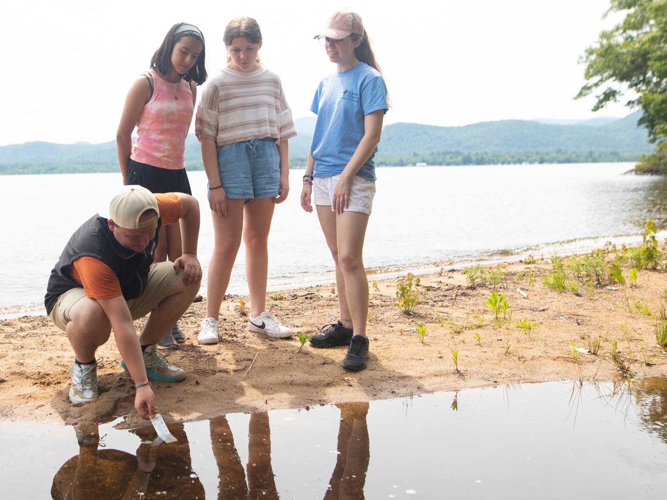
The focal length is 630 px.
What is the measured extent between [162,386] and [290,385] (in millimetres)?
731

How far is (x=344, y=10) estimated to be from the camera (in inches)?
153

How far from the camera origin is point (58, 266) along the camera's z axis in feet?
10.9

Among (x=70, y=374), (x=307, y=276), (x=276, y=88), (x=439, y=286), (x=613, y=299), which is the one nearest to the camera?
(x=70, y=374)

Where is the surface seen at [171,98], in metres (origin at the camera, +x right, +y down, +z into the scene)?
(-1.05, -0.98, 3.98)

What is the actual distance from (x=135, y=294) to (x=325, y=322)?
6.39 ft

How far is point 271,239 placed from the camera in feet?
47.6

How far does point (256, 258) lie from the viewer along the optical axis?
4495 mm

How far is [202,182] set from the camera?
64.7 metres

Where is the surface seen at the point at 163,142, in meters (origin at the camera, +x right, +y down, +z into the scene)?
(-1.11, -0.70, 4.01)

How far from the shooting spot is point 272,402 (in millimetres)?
3327

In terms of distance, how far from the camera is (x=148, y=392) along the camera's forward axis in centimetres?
290

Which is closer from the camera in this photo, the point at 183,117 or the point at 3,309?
the point at 183,117

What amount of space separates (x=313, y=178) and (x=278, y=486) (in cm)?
225

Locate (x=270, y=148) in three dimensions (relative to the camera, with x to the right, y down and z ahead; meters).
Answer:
(-0.44, -0.70, 4.27)

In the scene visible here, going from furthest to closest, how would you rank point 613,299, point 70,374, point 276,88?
1. point 613,299
2. point 276,88
3. point 70,374

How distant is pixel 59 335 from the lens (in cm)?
486

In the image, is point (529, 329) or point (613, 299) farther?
point (613, 299)

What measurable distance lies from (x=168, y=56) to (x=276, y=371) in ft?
6.86

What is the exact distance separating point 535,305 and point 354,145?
2.37 meters

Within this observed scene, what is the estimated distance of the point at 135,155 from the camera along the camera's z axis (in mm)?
4011

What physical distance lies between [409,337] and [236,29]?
240 cm

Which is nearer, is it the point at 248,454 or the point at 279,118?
the point at 248,454
